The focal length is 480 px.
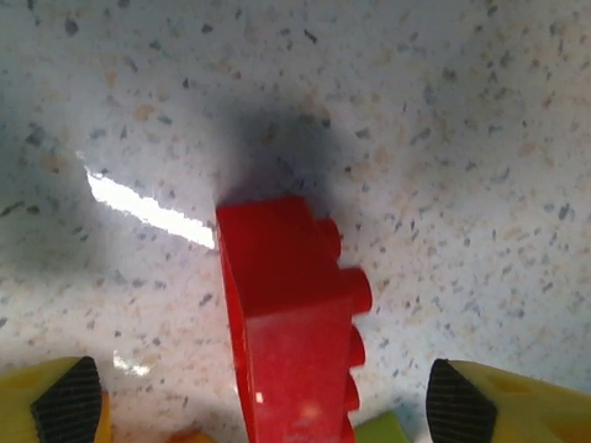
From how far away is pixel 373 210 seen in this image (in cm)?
11.4

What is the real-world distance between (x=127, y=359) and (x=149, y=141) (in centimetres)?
6.2

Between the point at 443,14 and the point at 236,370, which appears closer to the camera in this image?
the point at 443,14

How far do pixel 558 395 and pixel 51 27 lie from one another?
9.8cm

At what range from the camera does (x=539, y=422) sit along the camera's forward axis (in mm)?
70

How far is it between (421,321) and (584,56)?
0.079m

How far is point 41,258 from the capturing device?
0.317 ft

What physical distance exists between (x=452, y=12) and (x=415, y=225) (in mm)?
50

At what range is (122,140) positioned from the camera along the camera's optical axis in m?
0.087

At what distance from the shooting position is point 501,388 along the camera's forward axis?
8.0cm

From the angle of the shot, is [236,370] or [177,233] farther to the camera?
[236,370]

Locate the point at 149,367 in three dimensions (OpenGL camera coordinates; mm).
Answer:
(-38, -38, -124)

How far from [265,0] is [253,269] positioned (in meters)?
0.047

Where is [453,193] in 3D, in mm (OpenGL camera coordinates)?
(38, 7, -118)

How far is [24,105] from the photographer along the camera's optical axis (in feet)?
0.257

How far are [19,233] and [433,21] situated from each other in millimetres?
91

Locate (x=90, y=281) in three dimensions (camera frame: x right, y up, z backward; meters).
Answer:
(-0.045, -0.013, -0.103)

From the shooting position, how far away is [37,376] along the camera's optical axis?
77mm

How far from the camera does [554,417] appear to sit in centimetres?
7.2

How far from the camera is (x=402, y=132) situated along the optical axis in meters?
0.104

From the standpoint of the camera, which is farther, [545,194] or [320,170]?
[545,194]
